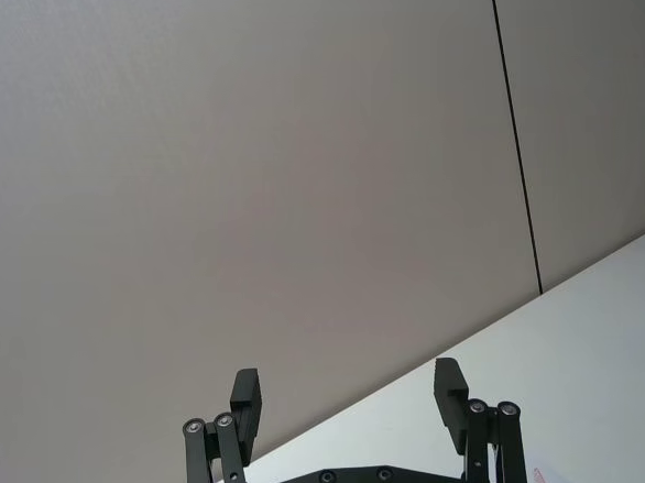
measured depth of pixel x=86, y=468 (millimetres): 347
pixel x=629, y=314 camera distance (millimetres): 402
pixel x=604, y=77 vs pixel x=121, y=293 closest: pixel x=121, y=293
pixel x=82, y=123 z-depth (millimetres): 293
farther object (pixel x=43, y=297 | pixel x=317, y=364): pixel x=317, y=364
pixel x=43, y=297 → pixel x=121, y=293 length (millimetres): 51
